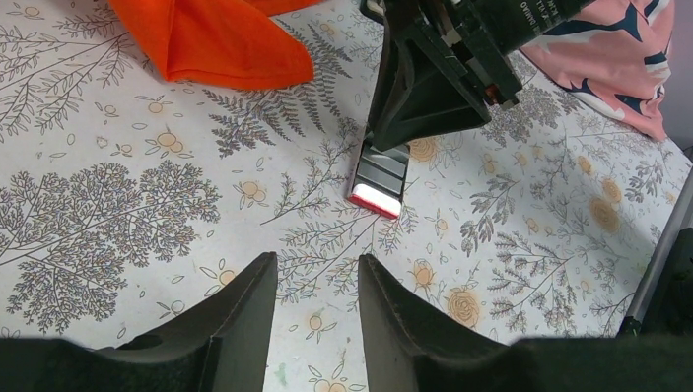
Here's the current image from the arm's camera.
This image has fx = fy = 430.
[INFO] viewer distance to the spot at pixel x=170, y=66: 270 mm
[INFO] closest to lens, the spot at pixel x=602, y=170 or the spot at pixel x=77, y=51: the spot at pixel x=77, y=51
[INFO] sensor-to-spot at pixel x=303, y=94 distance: 326 mm
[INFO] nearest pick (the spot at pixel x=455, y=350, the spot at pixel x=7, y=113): the spot at pixel x=455, y=350
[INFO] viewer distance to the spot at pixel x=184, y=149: 263 mm
